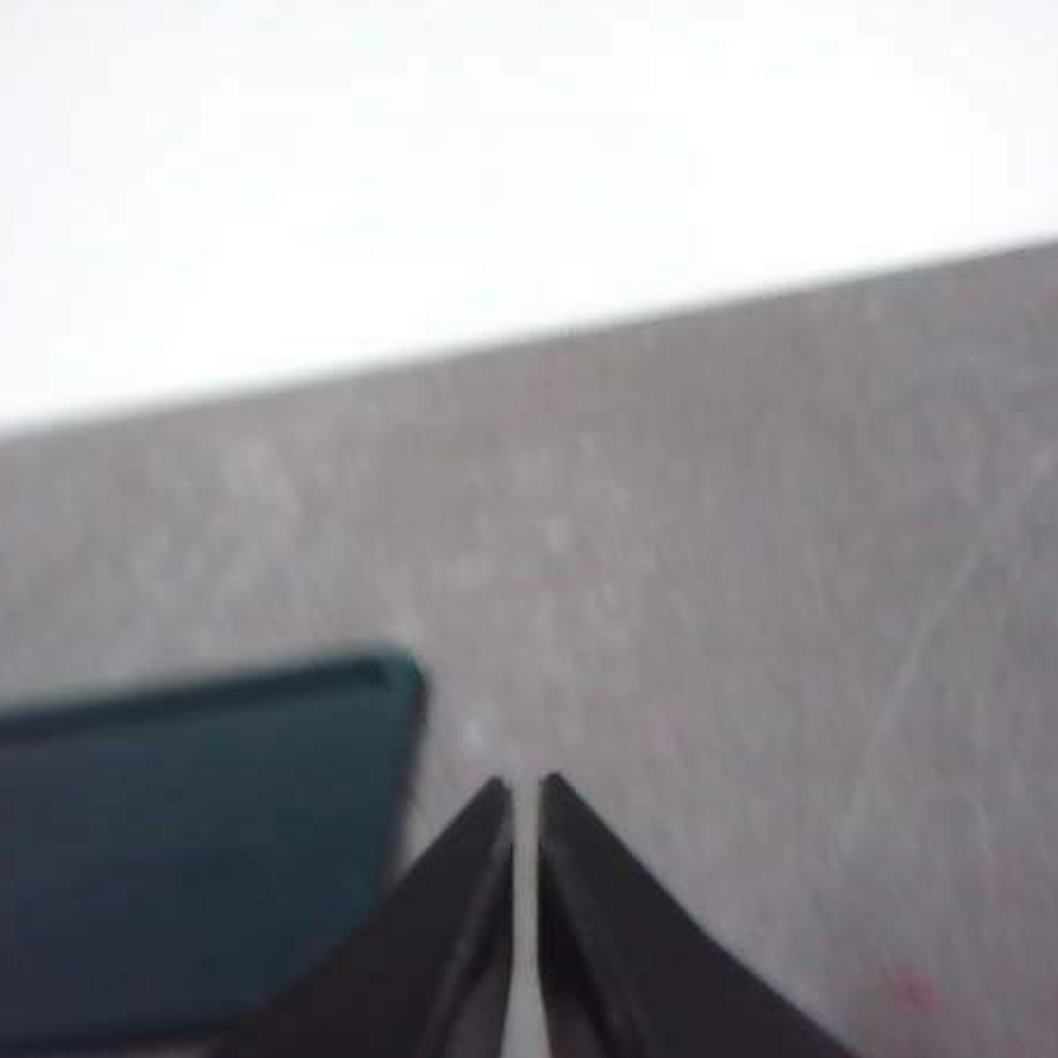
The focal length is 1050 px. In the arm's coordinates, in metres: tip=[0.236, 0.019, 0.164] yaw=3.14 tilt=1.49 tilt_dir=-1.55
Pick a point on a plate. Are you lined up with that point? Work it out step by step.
Plate: at (83, 869)
Spot straight below the gripper: below the picture
Error right in the picture ≈ -0.180 m
Error up in the picture ≈ 0.171 m
Picture right, in the arm's axes = (cos(yaw), sin(yaw)) = (cos(3.14), sin(3.14)) = (-1.000, 0.002)
Picture up, in the arm's axes = (-sin(yaw), cos(yaw)) = (-0.002, -1.000)
Move = error right * picture right + error up * picture up = -0.180 * (-1.000, 0.002) + 0.171 * (-0.002, -1.000) = (0.180, -0.171) m
New position = tip + move = (0.236, 0.019) + (0.180, -0.171) = (0.416, -0.152) m
Length of the move = sqrt(0.180^2 + (-0.171)^2) = 0.248 m
Lined up (within 0.02 m)? 0.248 >= 0.02, so no
